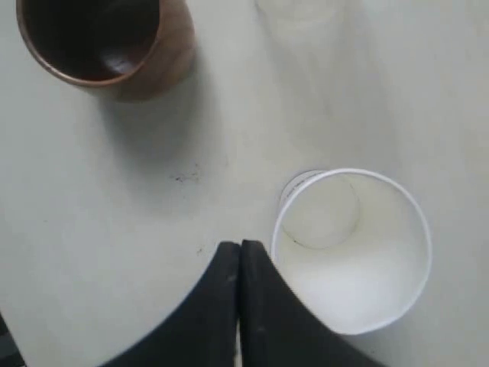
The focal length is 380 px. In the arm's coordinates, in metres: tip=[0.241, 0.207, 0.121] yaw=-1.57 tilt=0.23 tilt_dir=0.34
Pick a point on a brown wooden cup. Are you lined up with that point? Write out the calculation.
Brown wooden cup: at (108, 42)
Spot straight below the gripper: (255, 186)
Gap right in the picture ≈ -0.090 m
Gap up in the picture ≈ 0.089 m
Picture right, in the arm's axes = (cos(yaw), sin(yaw)) = (cos(-1.57), sin(-1.57)) = (0.001, -1.000)
Picture up, in the arm's axes = (-sin(yaw), cos(yaw)) = (1.000, 0.001)
Move = gap right * picture right + gap up * picture up = -0.090 * (0.001, -1.000) + 0.089 * (1.000, 0.001) = (0.089, 0.090) m
Goal = tip + move = (0.241, 0.207) + (0.089, 0.090) = (0.330, 0.297) m
Length of the move = sqrt(0.089^2 + 0.090^2) = 0.127 m
Lined up (within 0.02 m)? 0.127 >= 0.02, so no
